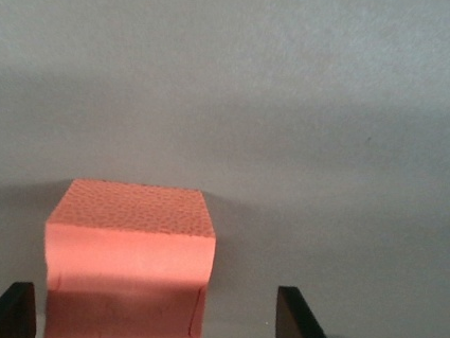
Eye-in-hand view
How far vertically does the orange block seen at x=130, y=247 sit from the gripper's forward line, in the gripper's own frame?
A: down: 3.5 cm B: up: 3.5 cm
B: up: 3.5 cm
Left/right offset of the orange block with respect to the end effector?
Left: 0.6 cm
